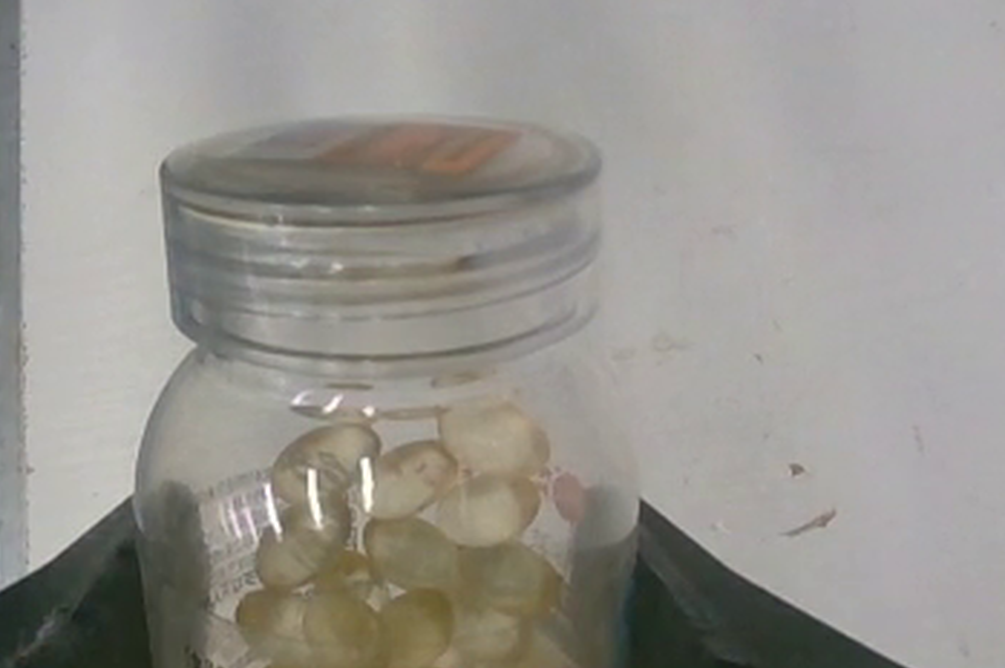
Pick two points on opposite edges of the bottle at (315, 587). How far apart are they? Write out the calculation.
Actual size ≈ 4.7 cm
Endpoints: (145, 587), (626, 587)
Apparent size = 626 - 145 = 481 px
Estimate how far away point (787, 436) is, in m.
0.329
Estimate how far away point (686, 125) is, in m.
0.365
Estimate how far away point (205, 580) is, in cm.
10.0
